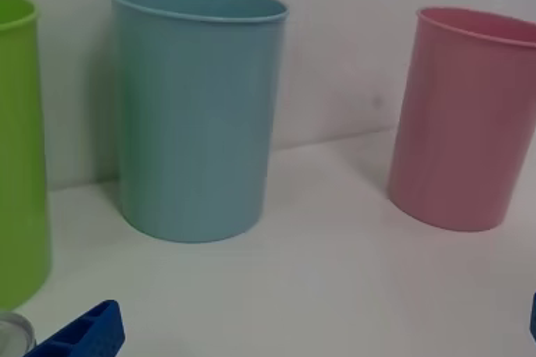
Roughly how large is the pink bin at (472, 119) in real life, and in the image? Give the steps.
Actual size ~ 26.9 cm
Edges: (446, 230), (494, 14)
Apparent size = sqrt((494 - 446)**2 + (230 - 14)**2) = 221 px
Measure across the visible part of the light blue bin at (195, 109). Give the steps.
Actual size ~ 14.6 cm
Edges: (116, 111), (273, 111)
Apparent size = 273 - 116 = 157 px
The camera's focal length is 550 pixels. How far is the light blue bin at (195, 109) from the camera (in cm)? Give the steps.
Depth = focal length * actual size / apparent size = 550 * 14.6 / 157 = 51.1 cm
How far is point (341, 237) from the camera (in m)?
0.58
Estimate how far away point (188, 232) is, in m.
0.53
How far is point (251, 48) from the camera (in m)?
0.47
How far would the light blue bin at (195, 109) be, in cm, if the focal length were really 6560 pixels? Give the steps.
Depth = focal length * actual size / apparent size = 6560 * 14.6 / 157 = 610.0 cm
